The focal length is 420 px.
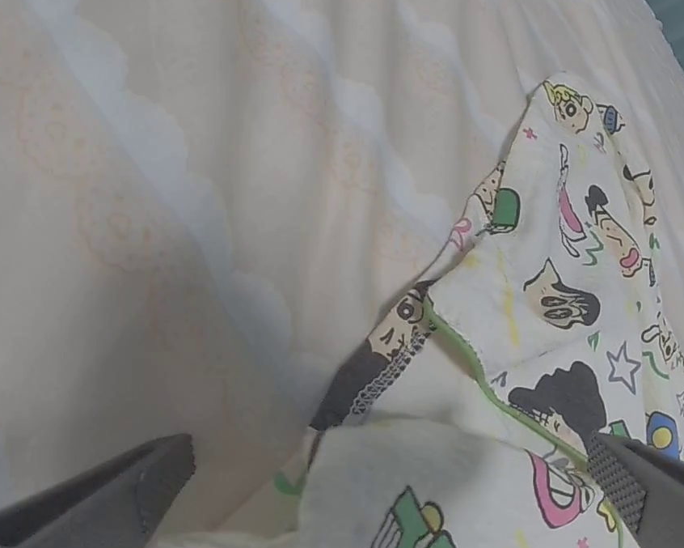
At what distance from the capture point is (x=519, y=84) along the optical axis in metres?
0.20

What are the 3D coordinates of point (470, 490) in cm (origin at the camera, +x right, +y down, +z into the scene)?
(3.7, 6.6, 11.5)

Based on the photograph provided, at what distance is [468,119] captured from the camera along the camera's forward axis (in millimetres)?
174

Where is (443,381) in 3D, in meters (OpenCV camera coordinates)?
(0.032, 0.035, 0.133)

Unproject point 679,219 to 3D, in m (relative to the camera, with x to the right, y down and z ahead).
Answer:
(0.356, -0.052, 0.356)

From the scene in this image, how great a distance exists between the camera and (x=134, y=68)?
0.332ft

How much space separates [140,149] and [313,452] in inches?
3.46

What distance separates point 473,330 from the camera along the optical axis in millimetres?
123

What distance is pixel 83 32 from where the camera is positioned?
94mm

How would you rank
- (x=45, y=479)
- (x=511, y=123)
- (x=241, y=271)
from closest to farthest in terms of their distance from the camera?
(x=45, y=479) < (x=241, y=271) < (x=511, y=123)

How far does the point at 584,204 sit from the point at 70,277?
0.828ft

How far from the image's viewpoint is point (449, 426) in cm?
12.0

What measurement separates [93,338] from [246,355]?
0.119 ft

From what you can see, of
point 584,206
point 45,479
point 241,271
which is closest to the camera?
point 45,479

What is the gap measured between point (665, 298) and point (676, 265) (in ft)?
0.21

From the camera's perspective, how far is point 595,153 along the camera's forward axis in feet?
0.77

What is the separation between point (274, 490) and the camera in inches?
3.80

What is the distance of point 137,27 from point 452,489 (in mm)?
161

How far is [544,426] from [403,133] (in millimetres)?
130

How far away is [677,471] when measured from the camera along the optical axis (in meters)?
0.06

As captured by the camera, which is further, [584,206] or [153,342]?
[584,206]

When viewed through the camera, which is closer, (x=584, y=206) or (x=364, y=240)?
(x=364, y=240)

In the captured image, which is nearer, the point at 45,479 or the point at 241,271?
the point at 45,479
